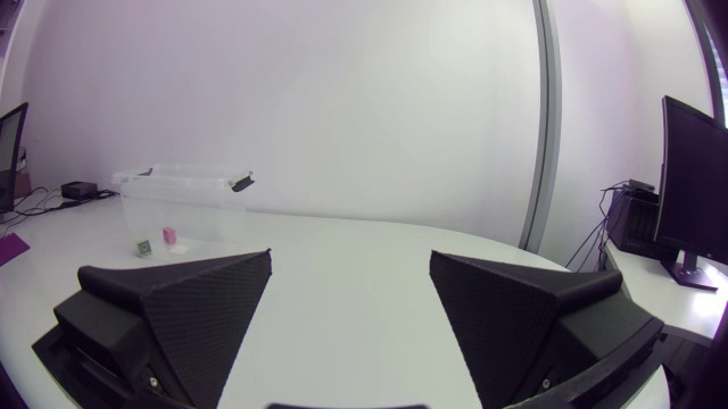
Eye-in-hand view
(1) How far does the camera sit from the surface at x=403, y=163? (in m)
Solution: 0.766 meters.
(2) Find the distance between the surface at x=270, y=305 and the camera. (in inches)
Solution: 13.8 inches.
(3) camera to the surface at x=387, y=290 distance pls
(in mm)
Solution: 422 millimeters.
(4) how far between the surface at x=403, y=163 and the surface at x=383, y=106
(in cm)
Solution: 17.9 centimeters.
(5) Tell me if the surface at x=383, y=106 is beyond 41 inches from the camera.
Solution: Nope.
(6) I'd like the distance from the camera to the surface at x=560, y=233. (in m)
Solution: 0.926 meters.
